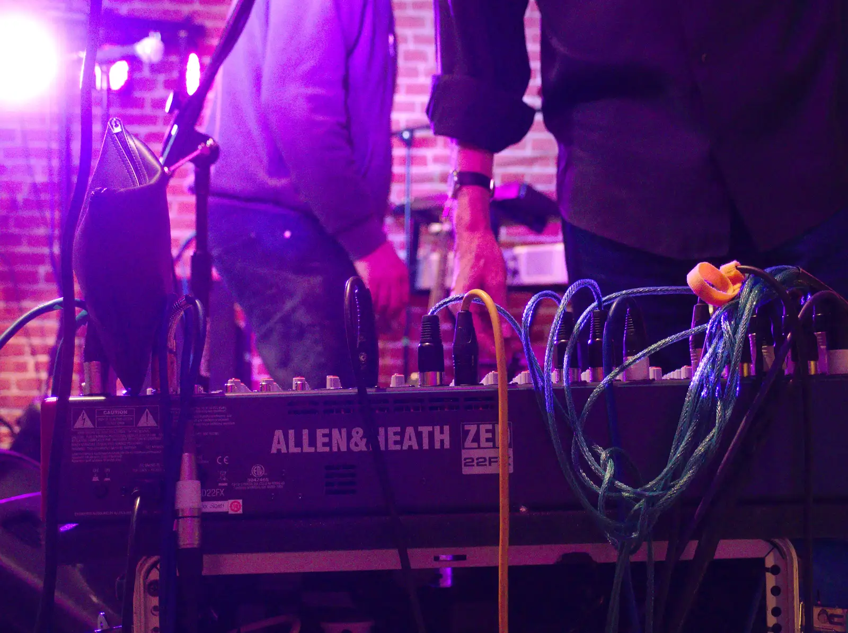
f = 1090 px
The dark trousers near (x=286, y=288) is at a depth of 1.6 m.
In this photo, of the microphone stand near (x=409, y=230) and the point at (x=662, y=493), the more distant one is the microphone stand near (x=409, y=230).
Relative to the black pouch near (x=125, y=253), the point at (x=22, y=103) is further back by 2.0 m.
